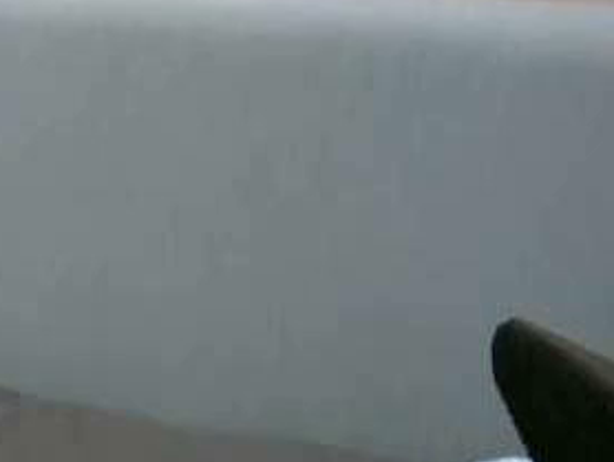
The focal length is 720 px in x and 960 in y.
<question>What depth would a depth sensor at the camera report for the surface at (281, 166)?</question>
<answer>79.6 centimeters.</answer>
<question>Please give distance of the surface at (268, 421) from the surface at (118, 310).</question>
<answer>19.8 centimeters.</answer>
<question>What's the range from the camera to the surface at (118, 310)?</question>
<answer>80.7 centimeters.</answer>
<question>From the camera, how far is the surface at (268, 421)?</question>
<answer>82.1 centimeters.</answer>
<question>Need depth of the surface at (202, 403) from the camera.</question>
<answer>81.9 centimeters.</answer>
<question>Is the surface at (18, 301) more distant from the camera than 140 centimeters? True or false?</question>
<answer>False.</answer>
